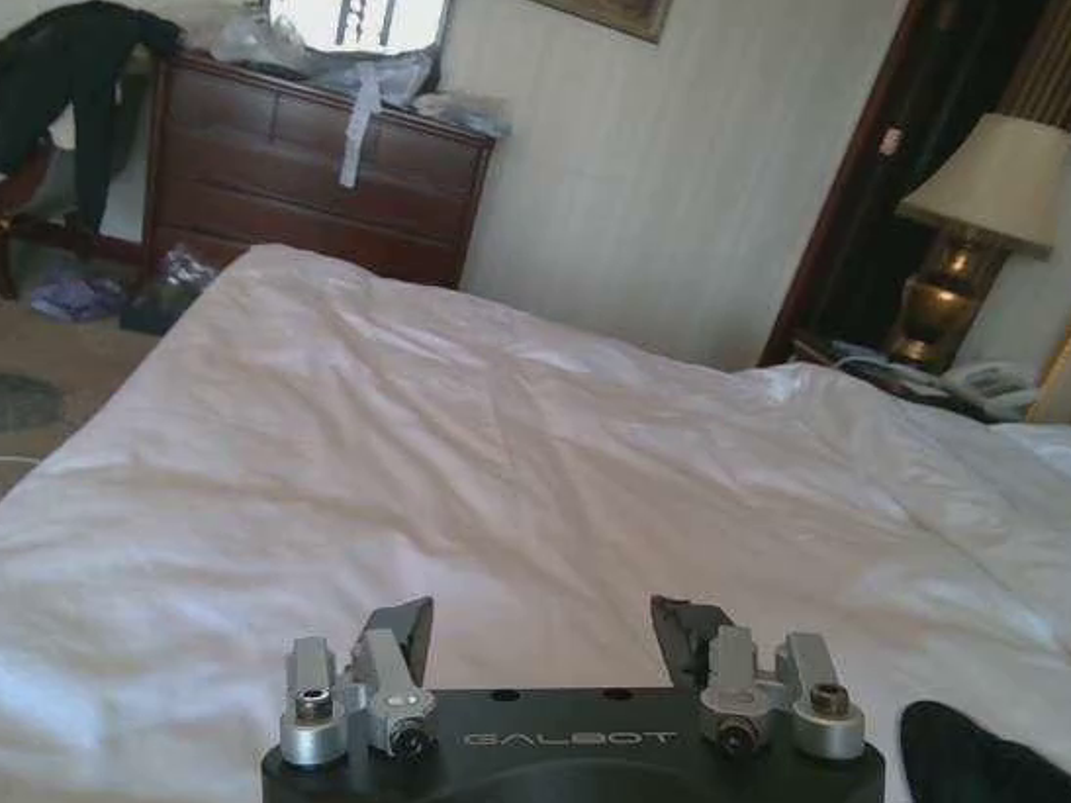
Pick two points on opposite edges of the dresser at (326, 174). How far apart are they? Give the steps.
Physical size ≈ 115.0 cm
Opposite edges: (152, 160), (480, 188)
Size in the image = √((480 − 152)² + (188 − 160)²) = 329 px
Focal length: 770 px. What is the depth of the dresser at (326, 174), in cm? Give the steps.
Distance = focal length × physical size ÷ size in the image = 770 × 115.0 ÷ 329 = 269.1 cm
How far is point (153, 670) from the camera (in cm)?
46.1
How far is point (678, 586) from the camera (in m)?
0.73
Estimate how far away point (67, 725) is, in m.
0.41
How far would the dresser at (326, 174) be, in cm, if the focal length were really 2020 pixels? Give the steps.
Distance = focal length × physical size ÷ size in the image = 2020 × 115.0 ÷ 329 = 706.1 cm
